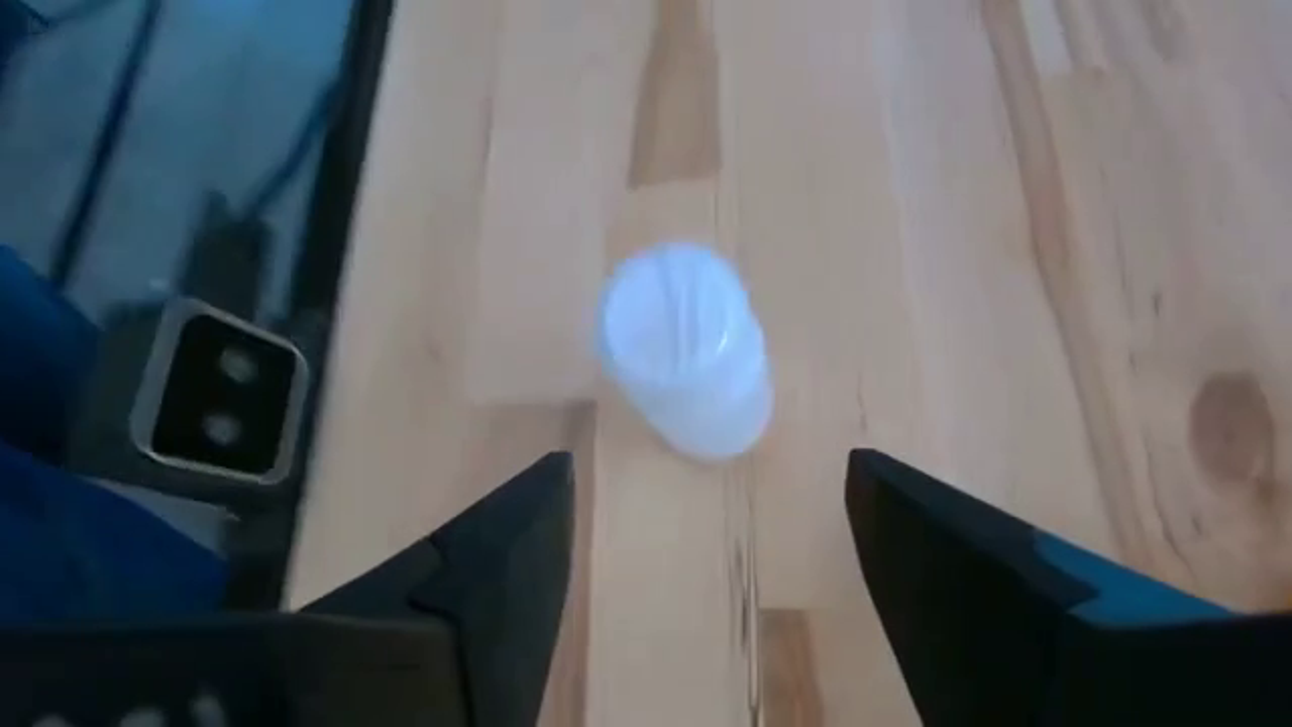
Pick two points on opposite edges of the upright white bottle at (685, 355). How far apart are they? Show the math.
Real size ≈ 3.0 cm
Opposite edges: (619, 383), (759, 325)
Size in the image = √((759 − 619)² + (383 − 325)²) = 152 px
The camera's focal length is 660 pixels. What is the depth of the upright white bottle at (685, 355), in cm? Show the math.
Distance from the camera = focal length × real size ÷ size in the image = 660 × 3.0 ÷ 152 = 13.0 cm
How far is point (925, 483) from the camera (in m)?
0.091
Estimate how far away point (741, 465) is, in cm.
17.2
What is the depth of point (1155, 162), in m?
0.172
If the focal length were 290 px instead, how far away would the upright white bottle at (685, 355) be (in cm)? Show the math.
Distance from the camera = focal length × real size ÷ size in the image = 290 × 3.0 ÷ 152 = 5.7 cm
